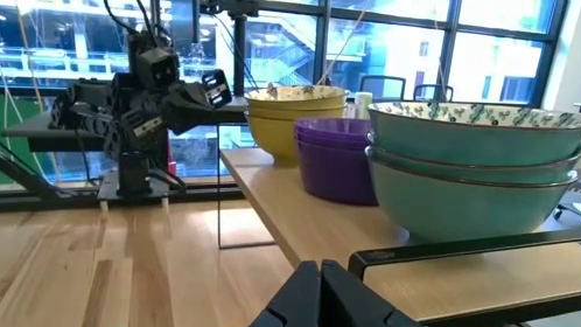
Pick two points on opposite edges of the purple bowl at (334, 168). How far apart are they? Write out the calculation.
Actual size ~ 4.5 cm
Edge pixels: (331, 200), (340, 150)
Size in the image = sqrt((340 - 331)**2 + (200 - 150)**2) = 51 px
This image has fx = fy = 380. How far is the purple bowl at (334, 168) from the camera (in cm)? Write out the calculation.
Distance from the camera = focal length * actual size / size in the image = 380 * 4.5 / 51 = 33.5 cm
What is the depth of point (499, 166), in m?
0.178
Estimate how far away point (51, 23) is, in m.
2.760
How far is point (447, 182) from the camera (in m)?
0.184
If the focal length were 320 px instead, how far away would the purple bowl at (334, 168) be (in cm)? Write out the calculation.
Distance from the camera = focal length * actual size / size in the image = 320 * 4.5 / 51 = 28.2 cm
